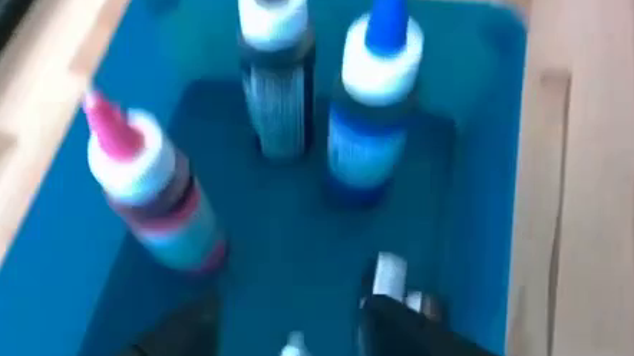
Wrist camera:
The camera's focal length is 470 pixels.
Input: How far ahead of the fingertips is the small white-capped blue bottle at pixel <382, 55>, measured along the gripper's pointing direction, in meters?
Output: 0.096 meters
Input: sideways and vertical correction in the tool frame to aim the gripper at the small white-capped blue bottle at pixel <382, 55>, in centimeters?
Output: 4.1 centimeters to the right and 5.7 centimeters up
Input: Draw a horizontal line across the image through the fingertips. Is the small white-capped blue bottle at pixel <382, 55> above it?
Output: yes
